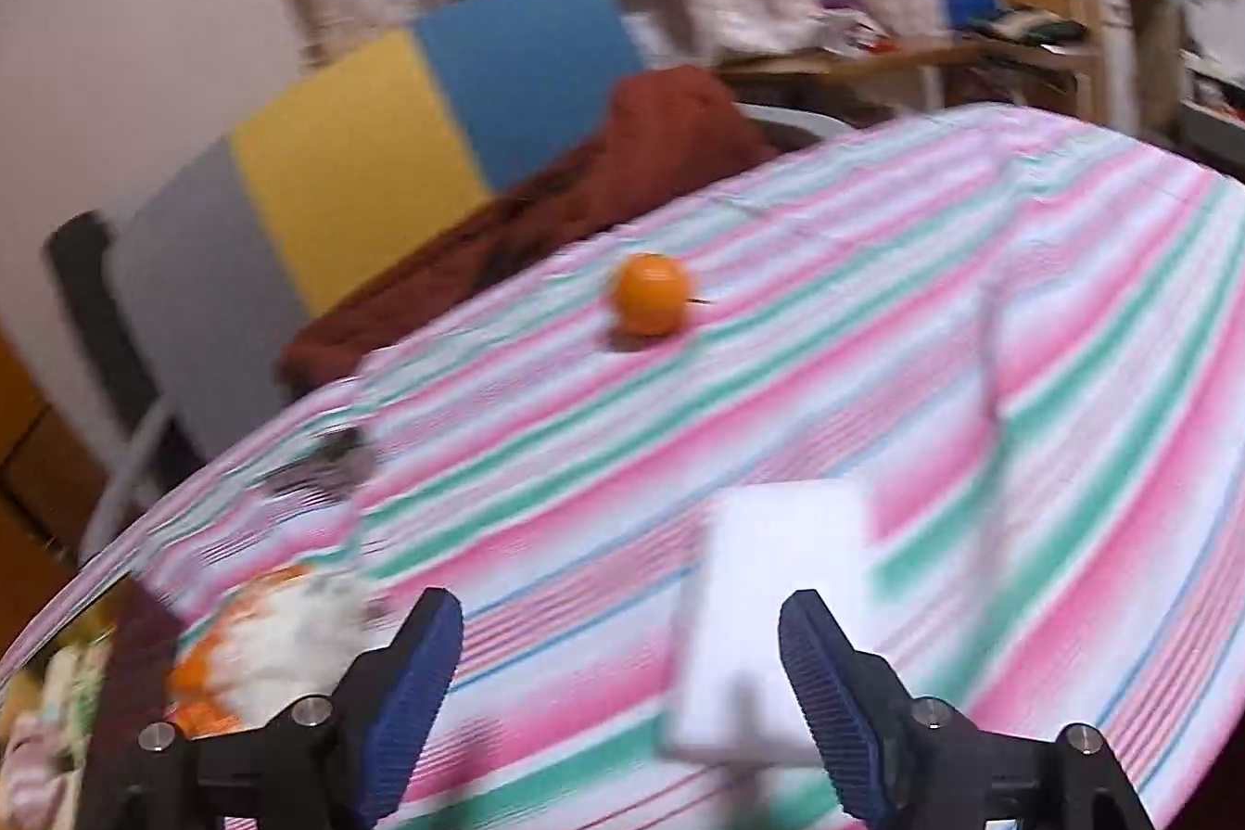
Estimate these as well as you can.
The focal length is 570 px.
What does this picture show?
A two-fingered gripper is held open above a table covered with a striped cloth that has a few objects on it.
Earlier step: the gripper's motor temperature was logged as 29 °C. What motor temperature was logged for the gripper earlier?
The logged motor temperature was 29 °C.
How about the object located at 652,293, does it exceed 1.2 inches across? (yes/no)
Yes.
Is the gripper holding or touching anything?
No, it looks empty.
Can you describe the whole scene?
A table with a pink, green and white striped cloth holds a round orange item, a white rectangular object, and a white and orange item near the left finger of the gripper. Behind the table is a chair with a grey, yellow and blue back and a reddish-brown cloth on it. The background has a pale wall and some cluttered shelves, and the picture is somewhat blurry.
